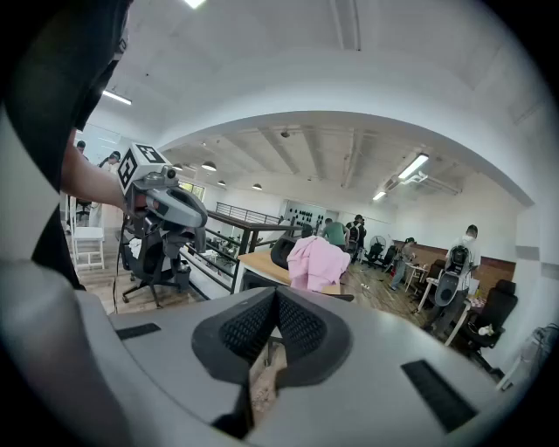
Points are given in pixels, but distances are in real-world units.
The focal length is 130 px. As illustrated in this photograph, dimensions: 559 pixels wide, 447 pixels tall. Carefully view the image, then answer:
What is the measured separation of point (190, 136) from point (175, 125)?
1075mm

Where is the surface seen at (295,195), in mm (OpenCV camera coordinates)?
(717, -1069, 5315)

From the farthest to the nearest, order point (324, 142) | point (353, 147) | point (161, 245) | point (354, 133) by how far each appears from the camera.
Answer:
point (324, 142), point (353, 147), point (354, 133), point (161, 245)

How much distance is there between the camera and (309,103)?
3.220 feet

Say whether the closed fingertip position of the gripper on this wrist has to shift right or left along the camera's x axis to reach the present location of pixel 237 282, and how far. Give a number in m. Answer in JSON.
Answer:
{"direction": "left", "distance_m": 0.342}

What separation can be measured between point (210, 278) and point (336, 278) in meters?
1.721

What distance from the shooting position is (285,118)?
117.1cm

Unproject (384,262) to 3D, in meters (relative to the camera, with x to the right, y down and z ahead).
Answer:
(4.391, 1.663, 4.451)

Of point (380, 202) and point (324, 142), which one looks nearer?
point (324, 142)

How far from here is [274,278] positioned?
89.3 cm

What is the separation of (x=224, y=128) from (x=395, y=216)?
20.018 ft

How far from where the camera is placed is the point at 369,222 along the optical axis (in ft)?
15.109

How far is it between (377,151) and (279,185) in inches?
145.58

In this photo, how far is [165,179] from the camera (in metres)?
0.202

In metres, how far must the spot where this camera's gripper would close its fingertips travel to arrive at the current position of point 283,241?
0.425

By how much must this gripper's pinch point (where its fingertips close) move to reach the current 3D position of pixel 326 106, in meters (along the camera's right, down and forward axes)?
(0.436, -1.083, 0.812)

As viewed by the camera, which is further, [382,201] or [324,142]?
[382,201]

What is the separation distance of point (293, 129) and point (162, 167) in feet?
10.512

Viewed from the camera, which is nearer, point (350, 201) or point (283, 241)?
point (283, 241)

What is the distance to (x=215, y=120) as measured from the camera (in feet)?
5.030

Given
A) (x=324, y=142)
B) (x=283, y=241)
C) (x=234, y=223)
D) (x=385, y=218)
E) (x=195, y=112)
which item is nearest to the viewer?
(x=283, y=241)

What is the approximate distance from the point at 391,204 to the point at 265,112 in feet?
18.390

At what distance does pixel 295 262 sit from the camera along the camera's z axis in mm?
391

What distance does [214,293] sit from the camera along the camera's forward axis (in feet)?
4.421

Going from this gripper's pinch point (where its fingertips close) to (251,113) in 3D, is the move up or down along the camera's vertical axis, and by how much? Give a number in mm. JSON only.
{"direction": "up", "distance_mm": 1320}

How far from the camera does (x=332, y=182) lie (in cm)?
500.7

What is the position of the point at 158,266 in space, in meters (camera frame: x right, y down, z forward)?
(-1.036, 0.388, 0.879)
